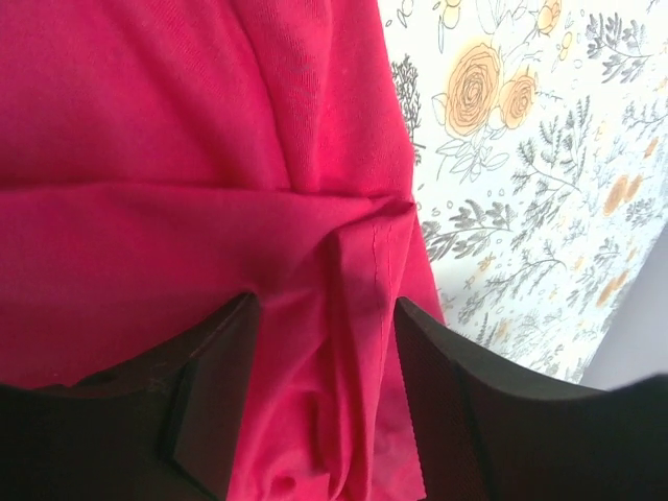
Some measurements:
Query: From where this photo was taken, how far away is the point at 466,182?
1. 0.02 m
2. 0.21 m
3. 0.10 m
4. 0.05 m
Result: 2
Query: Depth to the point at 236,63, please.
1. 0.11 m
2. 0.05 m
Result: 1
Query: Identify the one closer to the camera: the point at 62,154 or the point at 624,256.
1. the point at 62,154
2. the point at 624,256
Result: 1
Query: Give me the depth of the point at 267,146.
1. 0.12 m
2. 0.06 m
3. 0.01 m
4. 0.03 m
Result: 1
